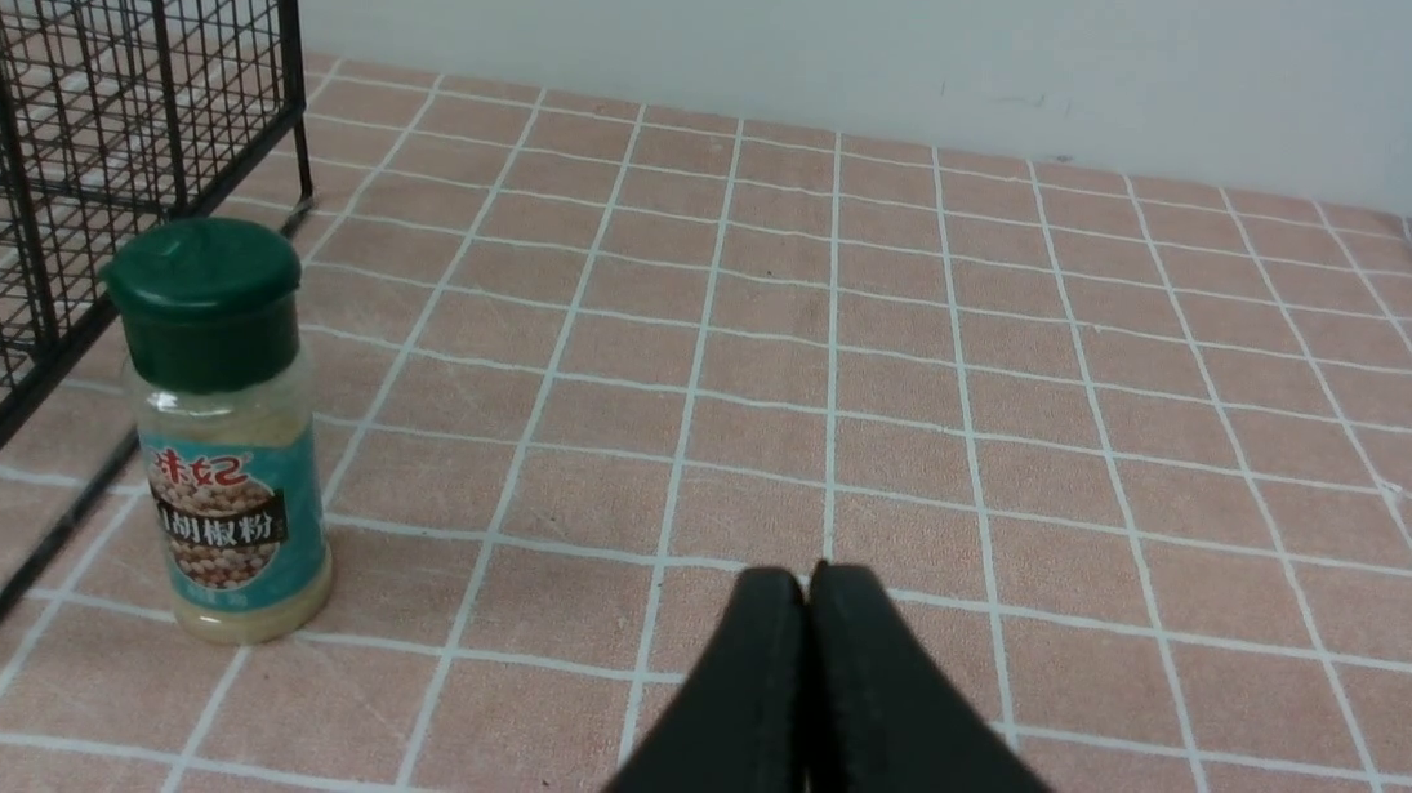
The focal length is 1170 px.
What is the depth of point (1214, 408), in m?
0.436
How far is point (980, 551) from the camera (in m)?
0.358
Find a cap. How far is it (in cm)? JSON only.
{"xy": [203, 279], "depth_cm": 24.3}
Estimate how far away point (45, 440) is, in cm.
34.3
